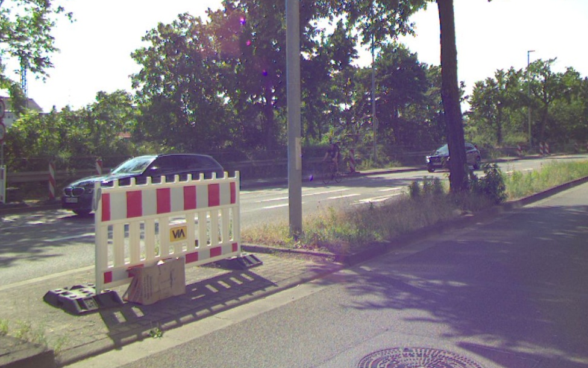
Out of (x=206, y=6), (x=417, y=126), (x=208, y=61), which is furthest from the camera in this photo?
(x=417, y=126)

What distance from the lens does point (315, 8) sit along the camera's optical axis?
57.8 ft

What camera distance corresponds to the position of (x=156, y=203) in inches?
243

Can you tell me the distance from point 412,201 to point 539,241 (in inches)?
148

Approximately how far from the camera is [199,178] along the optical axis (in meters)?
6.72

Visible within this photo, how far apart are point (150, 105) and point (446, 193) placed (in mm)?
18140

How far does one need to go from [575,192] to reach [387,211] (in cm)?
767

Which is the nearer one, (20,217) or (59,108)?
(20,217)

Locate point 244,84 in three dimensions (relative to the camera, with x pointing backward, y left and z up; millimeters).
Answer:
(-31761, 2678, 5154)

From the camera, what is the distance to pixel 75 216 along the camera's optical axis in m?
13.1

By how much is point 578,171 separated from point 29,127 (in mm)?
19626

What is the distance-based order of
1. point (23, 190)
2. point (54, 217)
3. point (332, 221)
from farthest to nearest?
point (23, 190) → point (54, 217) → point (332, 221)

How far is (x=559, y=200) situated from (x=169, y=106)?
2045 cm

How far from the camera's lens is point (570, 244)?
27.2 feet

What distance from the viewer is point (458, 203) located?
40.4ft

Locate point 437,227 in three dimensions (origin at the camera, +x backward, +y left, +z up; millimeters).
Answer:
(-9844, -2349, -675)

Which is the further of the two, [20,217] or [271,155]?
[271,155]

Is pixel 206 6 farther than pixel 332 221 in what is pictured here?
Yes

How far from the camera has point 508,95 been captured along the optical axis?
184ft

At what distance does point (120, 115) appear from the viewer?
2488 centimetres

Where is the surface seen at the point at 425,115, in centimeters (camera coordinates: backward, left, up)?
(-4694, -1045, 523)

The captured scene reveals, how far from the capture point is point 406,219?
976cm

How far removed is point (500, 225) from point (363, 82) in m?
33.0
